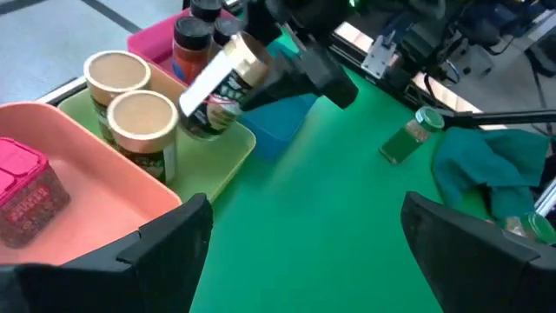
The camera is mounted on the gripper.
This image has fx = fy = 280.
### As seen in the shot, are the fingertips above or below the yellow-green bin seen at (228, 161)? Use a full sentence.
In the shot, the fingertips are below the yellow-green bin seen at (228, 161).

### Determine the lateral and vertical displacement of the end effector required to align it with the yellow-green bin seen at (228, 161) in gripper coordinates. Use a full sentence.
Move the gripper 8.4 centimetres to the left and 8.1 centimetres down.

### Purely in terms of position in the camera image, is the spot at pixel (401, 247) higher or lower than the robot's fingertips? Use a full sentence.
In the camera image, the spot at pixel (401, 247) appears lower than the robot's fingertips.

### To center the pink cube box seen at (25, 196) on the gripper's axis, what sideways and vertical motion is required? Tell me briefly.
Go 22.4 centimetres to the left and 5.4 centimetres down.

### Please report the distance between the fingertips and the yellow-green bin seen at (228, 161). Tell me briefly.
Approximately 29.3 centimetres.

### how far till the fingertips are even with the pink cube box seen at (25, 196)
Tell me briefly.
It's 11.1 centimetres.

